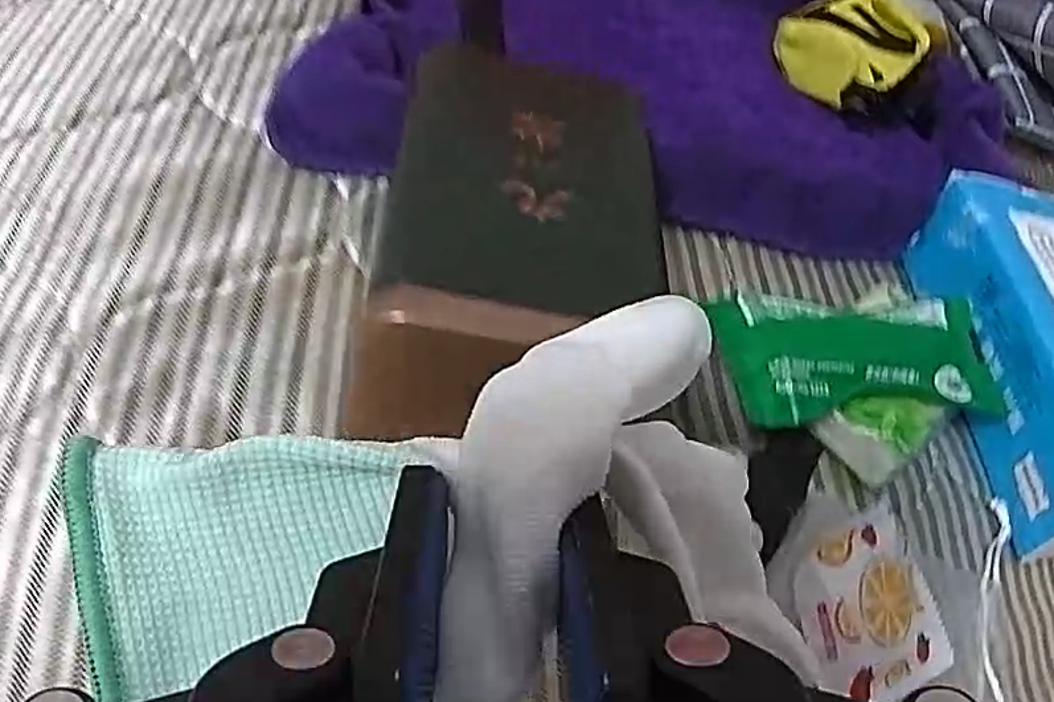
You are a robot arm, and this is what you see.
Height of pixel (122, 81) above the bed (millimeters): 0
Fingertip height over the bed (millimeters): 92
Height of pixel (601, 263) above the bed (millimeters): 65
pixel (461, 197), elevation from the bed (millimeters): 64
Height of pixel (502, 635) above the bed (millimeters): 96
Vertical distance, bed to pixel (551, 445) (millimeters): 121
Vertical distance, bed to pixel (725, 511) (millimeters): 95
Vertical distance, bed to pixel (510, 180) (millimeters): 64
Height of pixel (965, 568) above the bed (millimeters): 0
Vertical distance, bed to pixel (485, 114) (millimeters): 63
